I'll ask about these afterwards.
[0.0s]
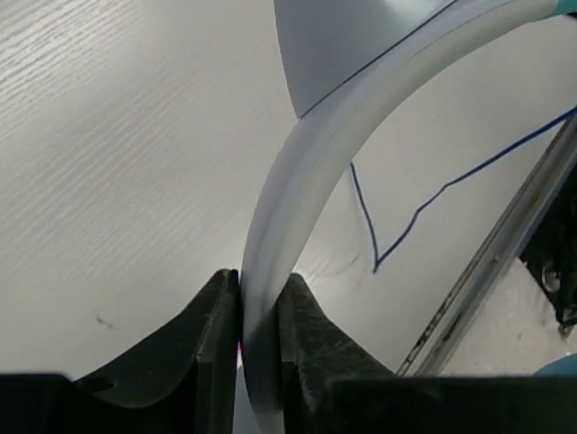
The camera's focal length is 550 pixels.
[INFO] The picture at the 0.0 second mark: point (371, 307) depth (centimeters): 41.7
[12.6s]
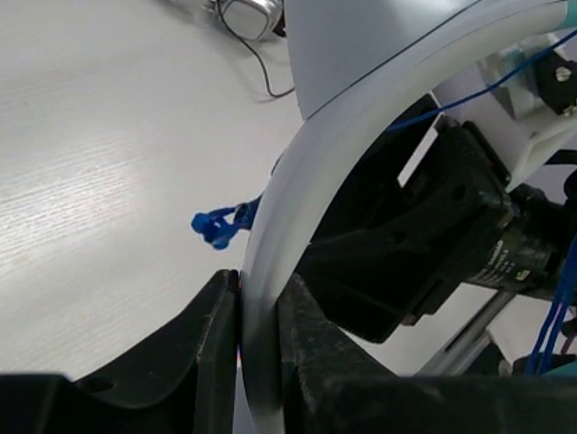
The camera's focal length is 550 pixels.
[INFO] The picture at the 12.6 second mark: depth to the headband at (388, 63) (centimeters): 11.4
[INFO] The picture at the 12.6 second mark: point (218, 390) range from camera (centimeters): 9.3
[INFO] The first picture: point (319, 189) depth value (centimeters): 12.2
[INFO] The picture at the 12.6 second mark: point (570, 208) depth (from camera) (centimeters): 28.1
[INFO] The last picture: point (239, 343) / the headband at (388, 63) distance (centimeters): 7.0
